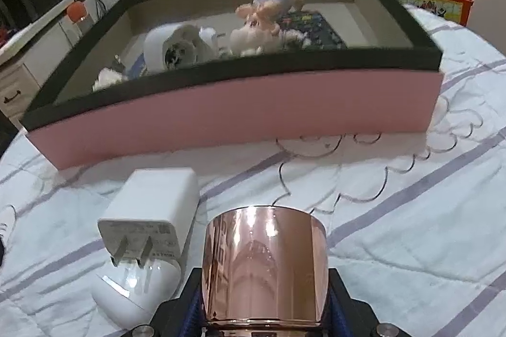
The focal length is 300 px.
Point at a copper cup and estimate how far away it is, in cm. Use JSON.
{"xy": [264, 275], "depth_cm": 8.9}
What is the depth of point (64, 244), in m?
0.162
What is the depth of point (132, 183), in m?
0.149
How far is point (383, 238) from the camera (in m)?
0.135
